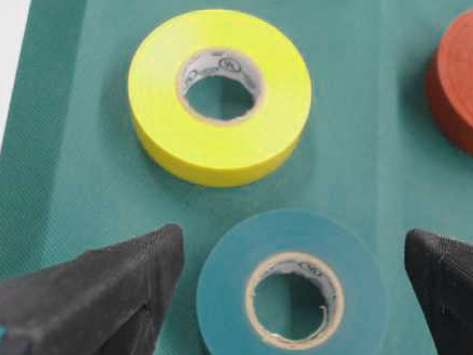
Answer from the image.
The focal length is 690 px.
The width of the yellow roll at 197,45 is 0.07 metres.
Along the camera's viewing axis, the yellow roll at 197,45 is 0.28 metres out.
From the lens, the teal vinyl tape roll at 275,242 is about 0.26 metres away.
The yellow roll at 197,45 and the teal vinyl tape roll at 275,242 are 0.09 metres apart.
